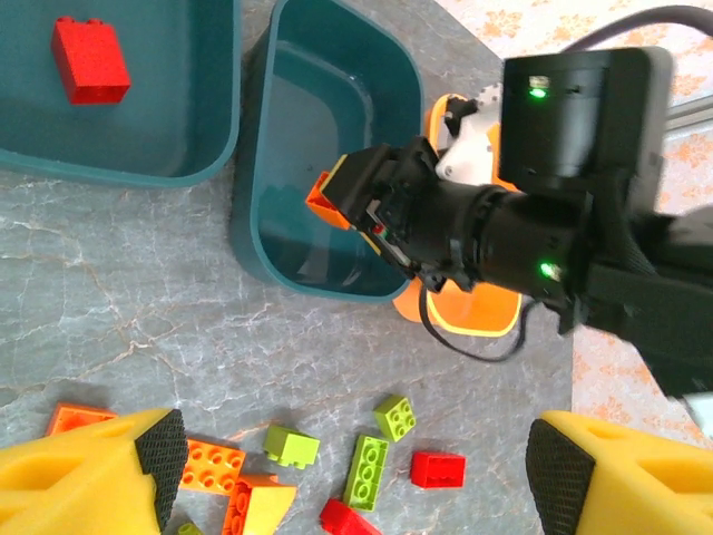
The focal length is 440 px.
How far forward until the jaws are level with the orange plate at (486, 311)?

36.9 centimeters

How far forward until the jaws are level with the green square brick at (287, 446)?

17.2 centimeters

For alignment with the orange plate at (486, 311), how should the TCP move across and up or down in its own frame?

Right: 15.0 centimeters, then down: 19.4 centimeters

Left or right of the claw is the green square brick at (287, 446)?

Left

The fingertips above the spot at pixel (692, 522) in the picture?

Yes

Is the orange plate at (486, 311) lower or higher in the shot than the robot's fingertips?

Higher

